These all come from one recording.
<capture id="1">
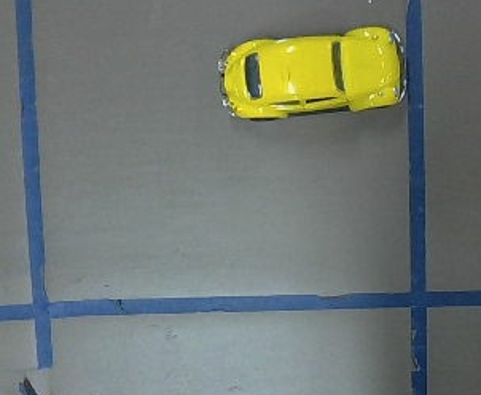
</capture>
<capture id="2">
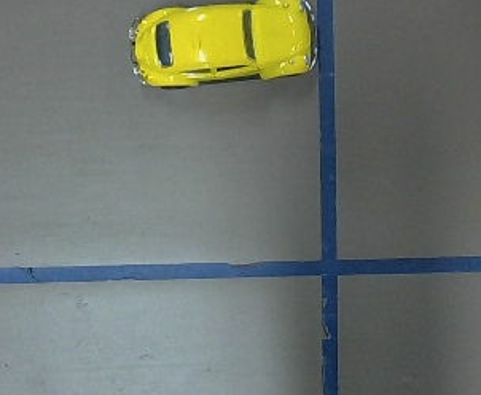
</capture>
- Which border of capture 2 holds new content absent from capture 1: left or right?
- right
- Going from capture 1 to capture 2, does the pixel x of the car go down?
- yes
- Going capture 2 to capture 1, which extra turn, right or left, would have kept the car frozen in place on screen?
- right
